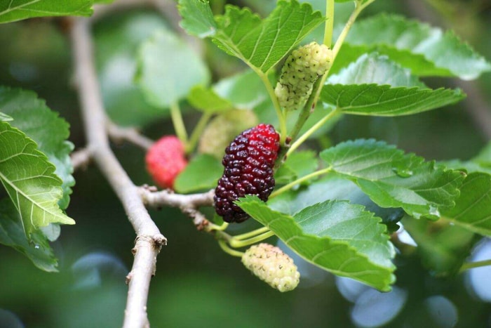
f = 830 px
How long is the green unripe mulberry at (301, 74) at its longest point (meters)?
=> About 0.017 meters
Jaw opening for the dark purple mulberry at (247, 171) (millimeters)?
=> About 14 millimeters
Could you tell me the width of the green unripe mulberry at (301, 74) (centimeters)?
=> About 0.8 centimeters
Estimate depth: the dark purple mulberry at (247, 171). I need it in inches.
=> About 8.2 inches
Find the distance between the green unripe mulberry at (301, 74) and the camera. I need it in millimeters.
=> About 195 millimeters
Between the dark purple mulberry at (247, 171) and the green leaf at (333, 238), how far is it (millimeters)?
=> About 28 millimeters
